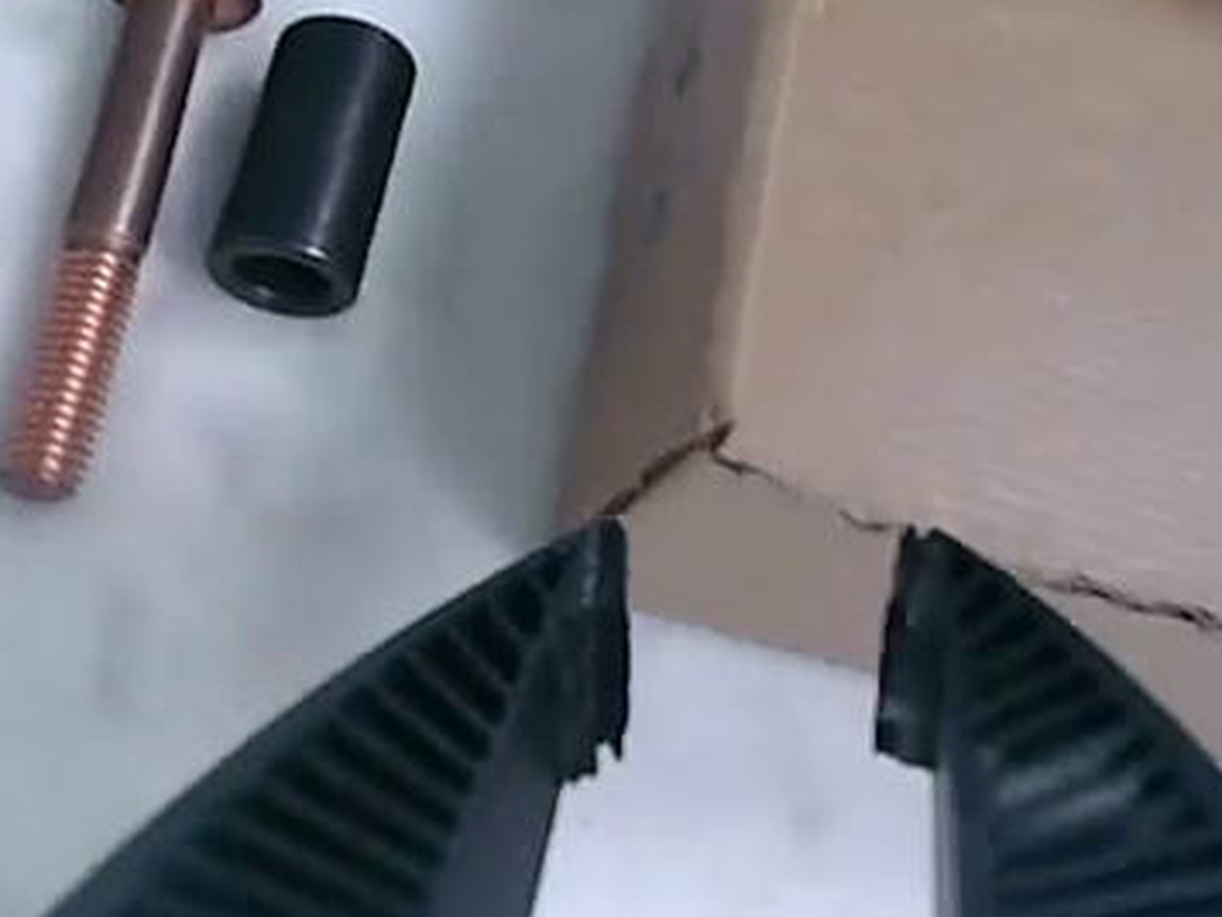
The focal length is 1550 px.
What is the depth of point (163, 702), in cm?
15.8
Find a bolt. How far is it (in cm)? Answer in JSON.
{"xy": [101, 200], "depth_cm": 16.9}
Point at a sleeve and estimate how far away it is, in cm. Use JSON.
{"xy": [314, 166], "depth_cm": 17.5}
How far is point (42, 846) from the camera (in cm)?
14.9
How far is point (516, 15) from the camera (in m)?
0.208
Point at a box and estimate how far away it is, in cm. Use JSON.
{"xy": [722, 187], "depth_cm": 16.1}
